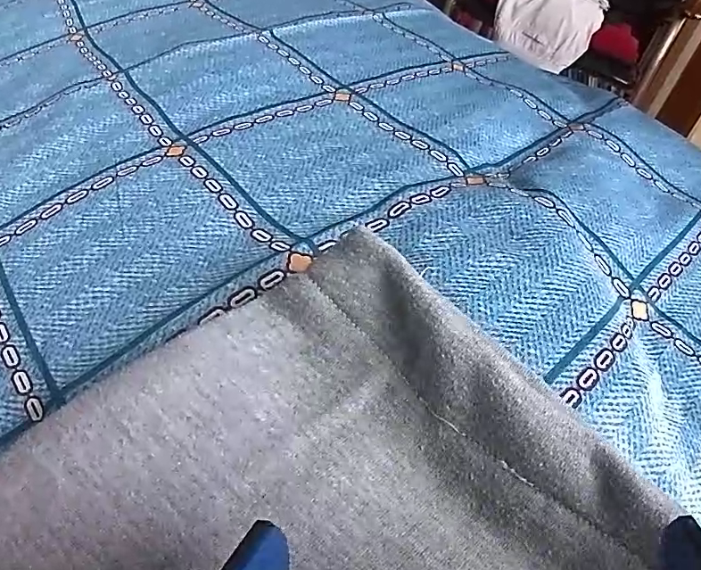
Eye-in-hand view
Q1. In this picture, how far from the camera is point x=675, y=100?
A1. 1745 mm.

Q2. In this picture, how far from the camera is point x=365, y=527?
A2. 151 mm.

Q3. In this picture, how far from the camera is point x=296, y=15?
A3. 478 mm.

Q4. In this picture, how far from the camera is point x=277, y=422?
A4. 170 mm.

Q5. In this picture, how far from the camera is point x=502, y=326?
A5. 226 mm.

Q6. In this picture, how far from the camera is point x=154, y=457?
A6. 152 mm.

